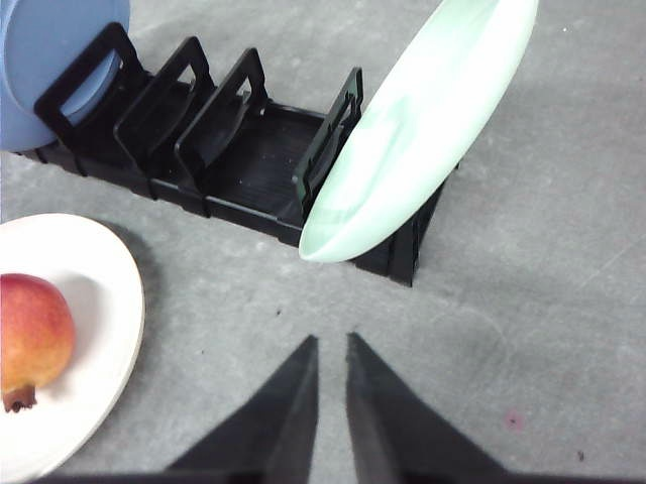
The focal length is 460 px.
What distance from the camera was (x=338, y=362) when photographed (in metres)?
0.292

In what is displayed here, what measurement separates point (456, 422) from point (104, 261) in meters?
0.272

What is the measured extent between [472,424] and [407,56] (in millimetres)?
238

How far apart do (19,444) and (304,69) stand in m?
0.372

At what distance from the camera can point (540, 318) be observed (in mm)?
288

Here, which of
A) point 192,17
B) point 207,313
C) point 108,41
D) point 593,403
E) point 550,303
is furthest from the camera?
point 192,17

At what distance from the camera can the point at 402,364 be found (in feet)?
0.939

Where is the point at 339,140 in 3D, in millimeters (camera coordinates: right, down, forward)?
(6, -73, 334)

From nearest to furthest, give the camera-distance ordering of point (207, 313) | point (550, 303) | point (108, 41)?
point (550, 303) < point (207, 313) < point (108, 41)

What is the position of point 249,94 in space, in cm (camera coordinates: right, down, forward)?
(-6.7, -12.1, 37.6)

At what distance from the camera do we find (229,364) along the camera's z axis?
303 mm

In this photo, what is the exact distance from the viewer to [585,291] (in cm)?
29.2

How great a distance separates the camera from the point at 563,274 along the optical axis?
0.300 meters

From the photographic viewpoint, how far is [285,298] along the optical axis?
12.61 inches

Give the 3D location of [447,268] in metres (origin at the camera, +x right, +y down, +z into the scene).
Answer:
(0.080, 0.019, 0.314)

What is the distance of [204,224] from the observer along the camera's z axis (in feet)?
1.189

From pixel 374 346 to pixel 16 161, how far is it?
0.377m

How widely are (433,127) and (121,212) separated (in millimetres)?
299

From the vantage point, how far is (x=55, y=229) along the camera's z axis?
35.3 cm

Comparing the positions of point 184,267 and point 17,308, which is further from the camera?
point 184,267

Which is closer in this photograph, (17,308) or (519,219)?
(17,308)

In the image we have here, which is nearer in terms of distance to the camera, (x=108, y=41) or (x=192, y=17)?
(x=108, y=41)

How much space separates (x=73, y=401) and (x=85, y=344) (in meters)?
0.040
